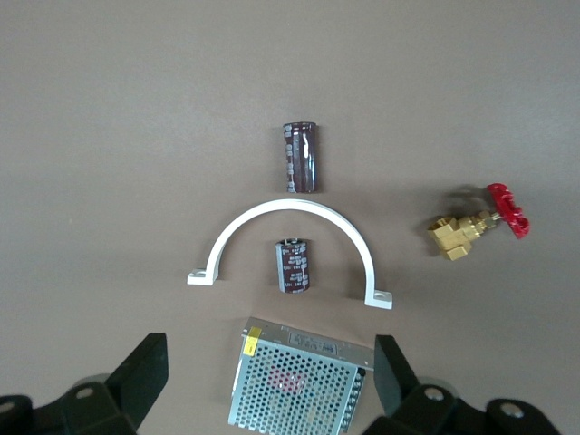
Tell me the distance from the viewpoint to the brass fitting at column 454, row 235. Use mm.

About 313 mm.

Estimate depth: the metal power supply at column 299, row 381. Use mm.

About 339 mm.

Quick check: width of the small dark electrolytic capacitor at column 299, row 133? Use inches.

About 1.0 in.

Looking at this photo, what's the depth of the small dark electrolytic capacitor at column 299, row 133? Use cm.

About 30.5 cm.

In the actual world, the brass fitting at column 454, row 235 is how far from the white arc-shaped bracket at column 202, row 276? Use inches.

About 9.4 in.

